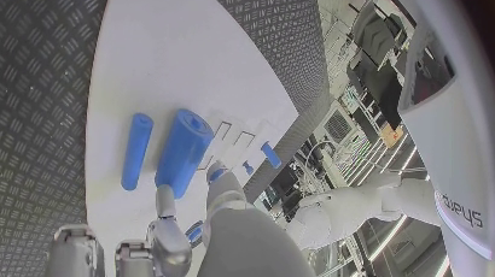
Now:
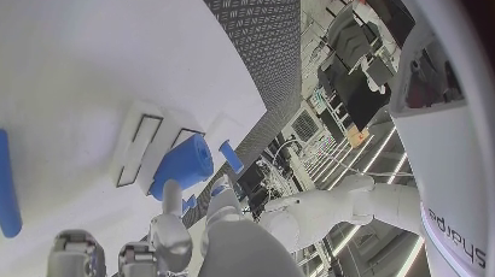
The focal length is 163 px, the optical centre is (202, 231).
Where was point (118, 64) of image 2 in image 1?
[204, 86]
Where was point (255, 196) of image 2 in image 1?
[289, 199]
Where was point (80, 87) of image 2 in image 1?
[181, 98]
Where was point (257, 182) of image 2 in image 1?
[291, 184]
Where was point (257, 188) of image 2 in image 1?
[291, 191]
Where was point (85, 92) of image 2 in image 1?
[183, 102]
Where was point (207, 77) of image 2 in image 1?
[254, 93]
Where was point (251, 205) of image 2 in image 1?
[285, 208]
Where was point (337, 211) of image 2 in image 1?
[367, 207]
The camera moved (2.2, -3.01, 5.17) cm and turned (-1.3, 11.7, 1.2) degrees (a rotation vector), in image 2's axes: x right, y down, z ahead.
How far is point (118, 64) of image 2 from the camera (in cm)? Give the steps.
In image 1: (204, 86)
Lens distortion: too large to triangulate
Depth by eye ≈ 6.6 cm
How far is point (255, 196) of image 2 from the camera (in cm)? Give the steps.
In image 1: (289, 199)
Lens distortion: too large to triangulate
Depth by eye ≈ 182.1 cm
